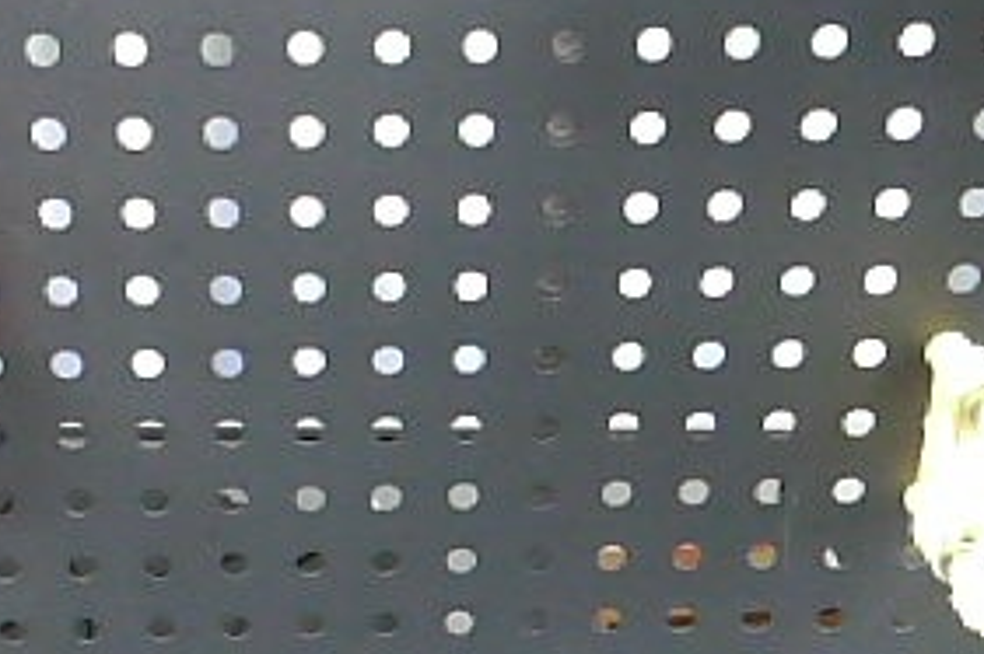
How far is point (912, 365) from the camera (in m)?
0.34
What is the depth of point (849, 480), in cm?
35.3
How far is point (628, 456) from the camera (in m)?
0.35
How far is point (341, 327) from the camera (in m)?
0.34
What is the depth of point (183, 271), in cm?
33.0
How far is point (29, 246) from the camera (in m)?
0.33
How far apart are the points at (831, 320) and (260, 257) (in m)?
0.11
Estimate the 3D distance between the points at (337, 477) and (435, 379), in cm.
3.0
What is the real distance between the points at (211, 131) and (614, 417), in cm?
9.9
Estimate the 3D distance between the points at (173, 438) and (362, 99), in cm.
7.9
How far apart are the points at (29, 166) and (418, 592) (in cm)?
12.1
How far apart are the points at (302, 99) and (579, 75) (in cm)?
5.1
